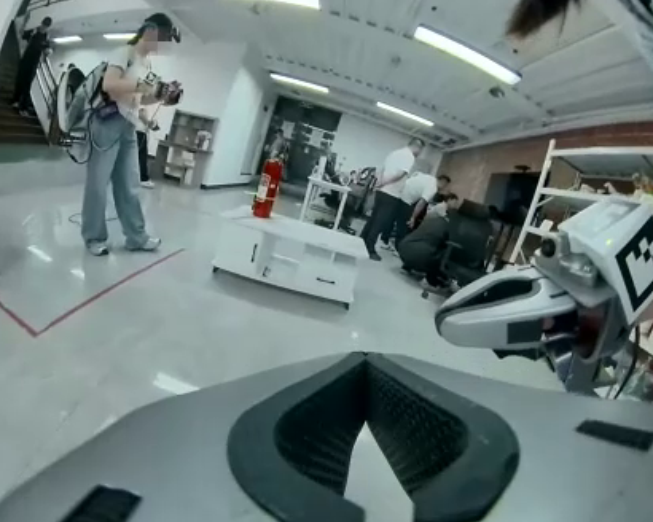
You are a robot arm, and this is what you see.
<question>Depth comparison between the spot at pixel (383, 45) and the spot at pixel (183, 253): which is farther?</question>
<answer>The spot at pixel (383, 45).</answer>
<question>Say the depth of the spot at pixel (559, 88).</question>
<answer>Around 1.67 m.</answer>
<question>Give me the range from the camera to the spot at pixel (247, 134).</question>
<answer>Around 4.87 m.</answer>
<question>What's the depth to the spot at pixel (478, 164)?</question>
<answer>Around 4.00 m.</answer>
<question>What's the distance between the spot at pixel (559, 88) and the spot at pixel (183, 253)?</question>
<answer>Around 4.40 m.</answer>
